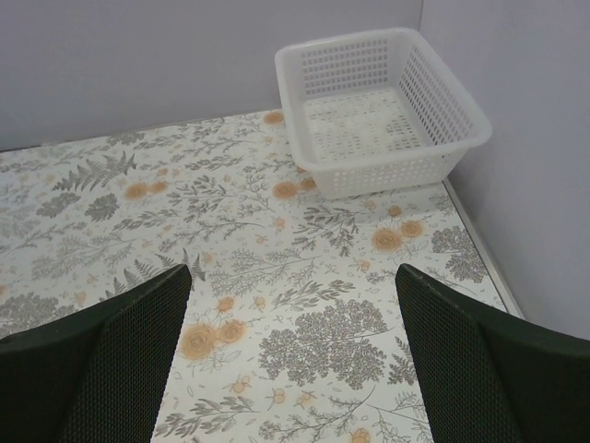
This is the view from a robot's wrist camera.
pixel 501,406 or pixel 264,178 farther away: Pixel 264,178.
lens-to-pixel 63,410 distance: 69 mm.
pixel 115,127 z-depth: 761 mm.
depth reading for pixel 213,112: 757 mm.
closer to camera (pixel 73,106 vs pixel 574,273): Pixel 574,273.
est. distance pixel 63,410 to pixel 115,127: 806 mm.
